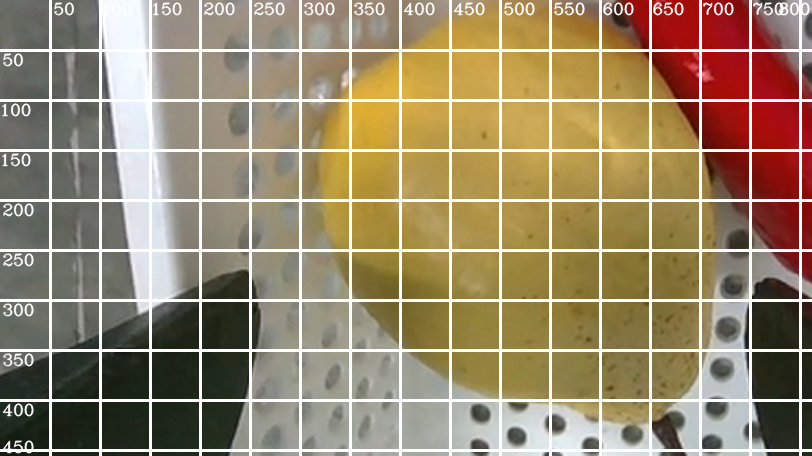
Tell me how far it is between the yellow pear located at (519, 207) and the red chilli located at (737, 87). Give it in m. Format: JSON {"answer_m": 0.056}
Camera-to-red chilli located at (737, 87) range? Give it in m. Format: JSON {"answer_m": 0.167}
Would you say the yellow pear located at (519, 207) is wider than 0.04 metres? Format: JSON {"answer": true}
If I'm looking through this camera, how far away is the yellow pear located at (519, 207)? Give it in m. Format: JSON {"answer_m": 0.139}
